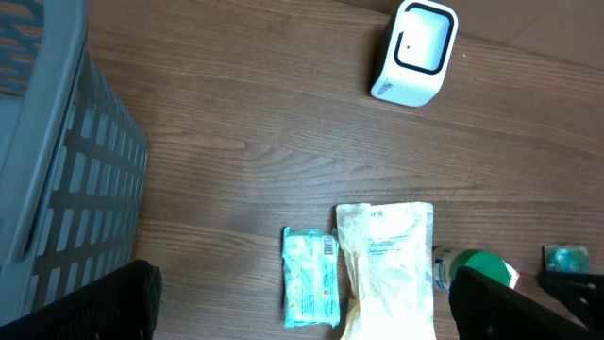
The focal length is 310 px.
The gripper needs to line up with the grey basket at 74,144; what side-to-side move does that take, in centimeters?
Left 14.0 cm.
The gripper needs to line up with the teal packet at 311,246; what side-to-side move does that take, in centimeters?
Right 1.1 cm.
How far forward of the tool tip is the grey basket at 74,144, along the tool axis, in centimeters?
10.3 cm.
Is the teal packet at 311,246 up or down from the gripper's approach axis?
Down.
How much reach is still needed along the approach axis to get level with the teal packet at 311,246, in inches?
9.7 in.
